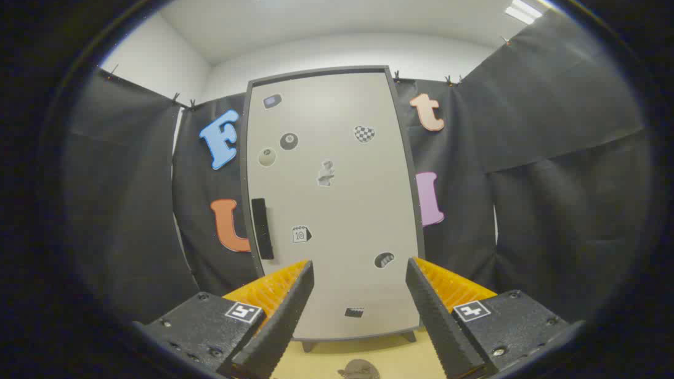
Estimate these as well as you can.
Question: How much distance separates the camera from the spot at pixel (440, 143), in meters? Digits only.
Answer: 1.031

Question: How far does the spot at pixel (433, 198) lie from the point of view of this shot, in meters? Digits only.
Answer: 0.994

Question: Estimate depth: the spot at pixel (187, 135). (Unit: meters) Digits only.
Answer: 0.983

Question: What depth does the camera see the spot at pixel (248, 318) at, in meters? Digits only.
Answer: 0.065

